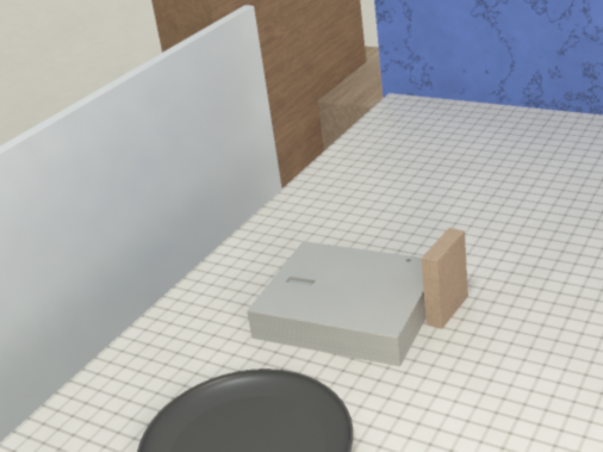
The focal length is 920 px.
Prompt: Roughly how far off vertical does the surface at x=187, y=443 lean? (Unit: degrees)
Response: 90

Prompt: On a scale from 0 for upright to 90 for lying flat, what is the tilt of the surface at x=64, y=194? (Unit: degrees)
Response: 0

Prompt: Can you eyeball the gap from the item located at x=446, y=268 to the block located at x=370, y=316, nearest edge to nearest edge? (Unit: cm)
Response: 0.4

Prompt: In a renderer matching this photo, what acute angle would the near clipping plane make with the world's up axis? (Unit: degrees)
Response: 30

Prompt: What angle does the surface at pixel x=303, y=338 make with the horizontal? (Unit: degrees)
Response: 90

